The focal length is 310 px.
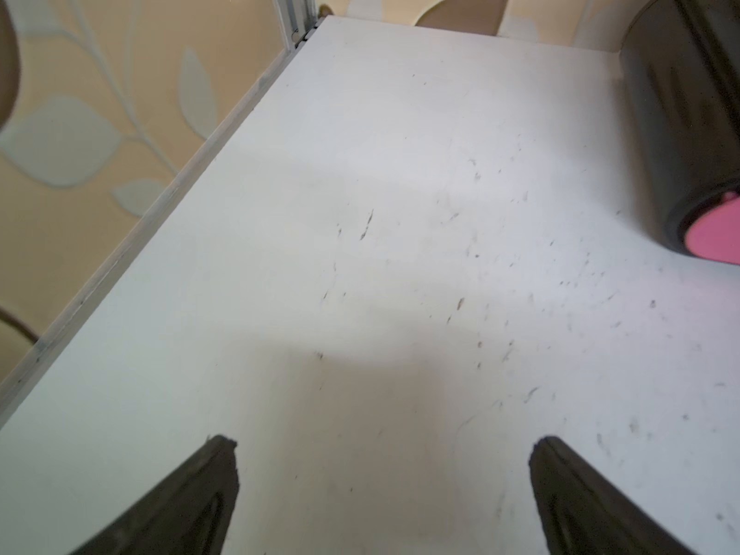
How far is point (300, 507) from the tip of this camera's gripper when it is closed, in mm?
70

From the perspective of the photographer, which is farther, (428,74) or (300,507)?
(428,74)

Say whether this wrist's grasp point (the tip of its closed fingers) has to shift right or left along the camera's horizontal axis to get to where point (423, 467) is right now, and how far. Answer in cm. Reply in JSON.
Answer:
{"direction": "right", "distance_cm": 1.9}

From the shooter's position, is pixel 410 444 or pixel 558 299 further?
pixel 558 299

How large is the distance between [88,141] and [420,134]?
23.9 cm

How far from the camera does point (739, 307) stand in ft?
0.54

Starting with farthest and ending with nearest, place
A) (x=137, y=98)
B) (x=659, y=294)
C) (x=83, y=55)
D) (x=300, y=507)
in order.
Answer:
(x=137, y=98) → (x=83, y=55) → (x=659, y=294) → (x=300, y=507)

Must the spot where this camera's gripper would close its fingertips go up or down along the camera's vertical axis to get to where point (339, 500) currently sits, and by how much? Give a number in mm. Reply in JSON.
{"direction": "down", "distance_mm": 41}

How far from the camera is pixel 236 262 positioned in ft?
0.66

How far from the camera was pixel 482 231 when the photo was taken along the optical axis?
0.20m

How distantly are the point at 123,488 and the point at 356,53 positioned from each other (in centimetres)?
36.5

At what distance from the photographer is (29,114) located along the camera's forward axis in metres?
0.19

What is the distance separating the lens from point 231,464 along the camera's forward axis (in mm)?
98

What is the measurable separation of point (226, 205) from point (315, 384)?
140 millimetres

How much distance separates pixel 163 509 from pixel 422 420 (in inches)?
4.24

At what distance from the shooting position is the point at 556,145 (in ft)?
0.77

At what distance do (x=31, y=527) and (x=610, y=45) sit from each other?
21.47 inches

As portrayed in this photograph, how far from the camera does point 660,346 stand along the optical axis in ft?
0.51

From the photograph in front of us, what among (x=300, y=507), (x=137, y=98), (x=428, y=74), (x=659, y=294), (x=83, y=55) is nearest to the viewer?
(x=300, y=507)

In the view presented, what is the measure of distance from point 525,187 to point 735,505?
183mm

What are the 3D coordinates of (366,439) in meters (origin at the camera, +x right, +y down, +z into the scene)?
(-0.001, 0.072, 0.147)

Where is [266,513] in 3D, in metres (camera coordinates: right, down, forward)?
(-0.044, 0.095, 0.137)

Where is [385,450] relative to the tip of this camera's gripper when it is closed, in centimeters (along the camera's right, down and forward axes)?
(0.2, 2.5, 4.9)

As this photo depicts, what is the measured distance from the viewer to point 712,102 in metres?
0.16

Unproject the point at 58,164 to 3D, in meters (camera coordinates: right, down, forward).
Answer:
(-0.201, -0.069, 0.212)

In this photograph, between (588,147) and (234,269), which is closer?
(234,269)

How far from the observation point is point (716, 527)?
120 millimetres
